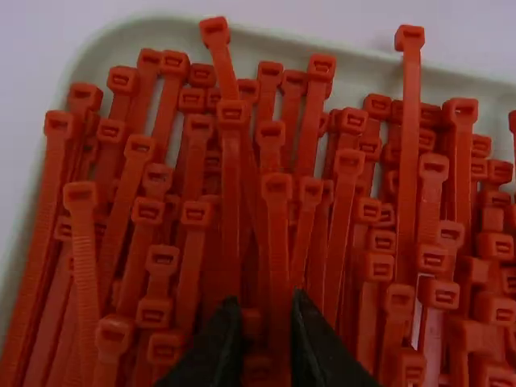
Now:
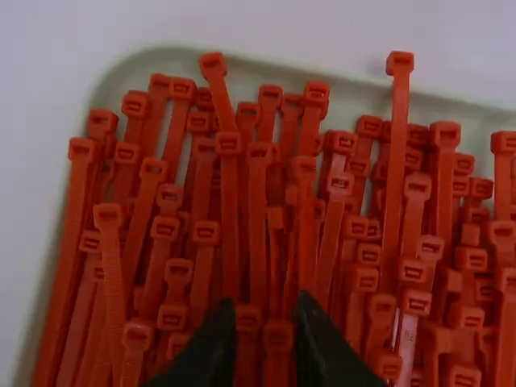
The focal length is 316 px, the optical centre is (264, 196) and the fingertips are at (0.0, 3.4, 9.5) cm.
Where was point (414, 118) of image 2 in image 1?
[425, 96]
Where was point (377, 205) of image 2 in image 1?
[389, 188]
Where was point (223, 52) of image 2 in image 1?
[227, 18]
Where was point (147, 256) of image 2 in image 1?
[128, 244]
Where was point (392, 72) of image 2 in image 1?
[401, 47]
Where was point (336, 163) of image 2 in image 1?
[344, 142]
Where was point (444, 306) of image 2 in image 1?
[469, 299]
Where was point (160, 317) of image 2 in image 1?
[139, 312]
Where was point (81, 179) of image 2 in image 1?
[58, 157]
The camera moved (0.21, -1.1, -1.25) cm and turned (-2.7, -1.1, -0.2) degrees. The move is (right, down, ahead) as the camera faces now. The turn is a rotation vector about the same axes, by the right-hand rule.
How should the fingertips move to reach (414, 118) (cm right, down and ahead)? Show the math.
Match in image 1: (425, 96)
Lens distortion: small
With the camera's turn undone = (425, 96) rotated by (2.7, 1.1, 0.2) degrees = (436, 79)
Parallax in y = 79 − 118 = -39 px
Pixels from centre = 79 − 196 = -117 px
Depth = (focal length × move down − pixels from centre × move ahead) ÷ parallax = (316 × (-1.1) − (-117) × (-1.25)) ÷ (-39) = (-347.6 − 146.25) ÷ (-39) = -493.85 ÷ (-39) = 12.7 cm
Right of the camera = (x − centre x) × depth ÷ focal length = (414 − 264) × 12.7 ÷ 316 = 6.0 cm
Down from the camera = (y − centre y) × depth ÷ focal length = (118 − 196) × 12.7 ÷ 316 = -3.1 cm
Offset = (right, down, depth) − fingertips = (6.0, -3.1, 12.7) − (0.0, 3.4, 9.5) = (6.0, -6.5, 3.2) cm
Would closing now pinch that exact spot? no
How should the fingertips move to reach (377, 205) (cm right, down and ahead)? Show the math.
Match in image 1: (389, 188)
Lens distortion: small
With the camera's turn undone = (389, 188) rotated by (2.7, 1.1, 0.2) degrees = (396, 173)
Parallax in y = 173 − 205 = -32 px
Pixels from centre = 173 − 196 = -23 px
Depth = (focal length × move down − pixels from centre × move ahead) ÷ parallax = (316 × (-1.1) − (-23) × (-1.25)) ÷ (-32) = (-347.6 − 28.75) ÷ (-32) = -376.35 ÷ (-32) = 11.8 cm
Right of the camera = (x − centre x) × depth ÷ focal length = (377 − 264) × 11.8 ÷ 316 = 4.2 cm
Down from the camera = (y − centre y) × depth ÷ focal length = (205 − 196) × 11.8 ÷ 316 = 0.3 cm
Offset = (right, down, depth) − fingertips = (4.2, 0.3, 11.8) − (0.0, 3.4, 9.5) = (4.2, -3.1, 2.3) cm
Would closing now pinch that exact spot? no
